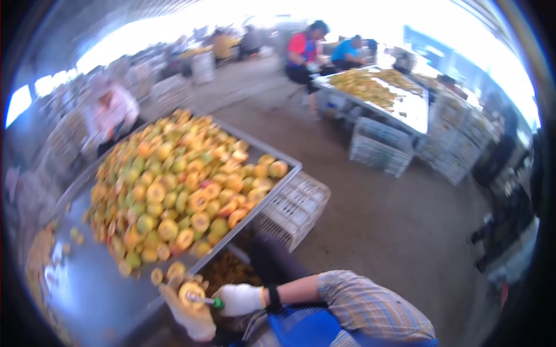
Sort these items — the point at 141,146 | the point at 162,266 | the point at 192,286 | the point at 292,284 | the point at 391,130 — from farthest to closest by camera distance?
the point at 391,130
the point at 141,146
the point at 162,266
the point at 292,284
the point at 192,286

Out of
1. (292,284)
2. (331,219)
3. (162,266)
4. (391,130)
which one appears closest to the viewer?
(292,284)

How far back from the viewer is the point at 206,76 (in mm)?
2593

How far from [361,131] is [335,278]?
1370mm

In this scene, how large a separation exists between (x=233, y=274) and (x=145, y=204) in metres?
0.444

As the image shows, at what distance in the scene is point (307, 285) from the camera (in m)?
0.333

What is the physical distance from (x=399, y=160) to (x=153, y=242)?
1.592 metres

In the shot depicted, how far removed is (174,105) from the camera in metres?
1.363

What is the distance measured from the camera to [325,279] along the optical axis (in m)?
0.325

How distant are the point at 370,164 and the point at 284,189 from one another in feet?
3.071

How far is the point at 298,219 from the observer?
672mm

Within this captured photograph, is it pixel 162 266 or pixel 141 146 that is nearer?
pixel 162 266

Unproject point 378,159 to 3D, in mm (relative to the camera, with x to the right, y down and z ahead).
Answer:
(840, -98, 1225)

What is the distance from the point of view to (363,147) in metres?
1.226

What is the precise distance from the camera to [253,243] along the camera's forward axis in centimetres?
59.7

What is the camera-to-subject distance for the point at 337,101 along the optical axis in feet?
5.560

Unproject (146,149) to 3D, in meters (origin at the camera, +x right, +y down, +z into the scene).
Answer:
(-0.531, -0.094, 0.610)

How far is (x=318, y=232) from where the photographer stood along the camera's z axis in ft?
3.144

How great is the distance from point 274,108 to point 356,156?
1.274m

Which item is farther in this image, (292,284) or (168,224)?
(168,224)

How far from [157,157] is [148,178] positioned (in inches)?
4.18

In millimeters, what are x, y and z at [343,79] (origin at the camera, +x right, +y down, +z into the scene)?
(636, -827, 1336)

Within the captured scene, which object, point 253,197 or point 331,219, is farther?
point 331,219
